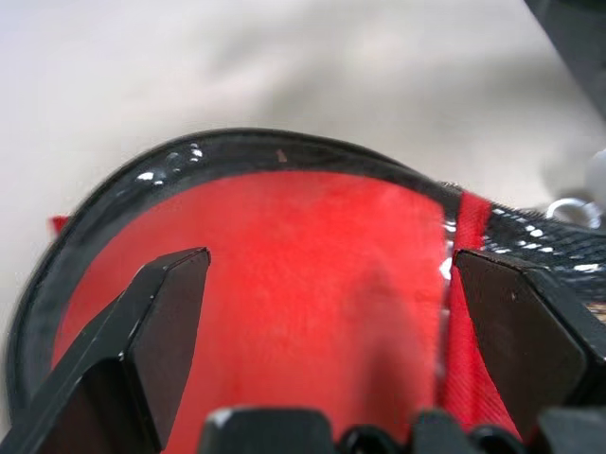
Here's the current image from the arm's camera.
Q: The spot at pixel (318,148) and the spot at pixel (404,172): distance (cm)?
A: 3.9 cm
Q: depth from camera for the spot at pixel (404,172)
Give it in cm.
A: 16.1 cm
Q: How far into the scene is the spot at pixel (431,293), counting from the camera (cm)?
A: 12.8 cm
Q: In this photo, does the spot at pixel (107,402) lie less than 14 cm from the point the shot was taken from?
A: yes
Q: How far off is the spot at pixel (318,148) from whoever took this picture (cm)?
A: 16.4 cm
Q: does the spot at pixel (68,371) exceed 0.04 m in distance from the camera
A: yes
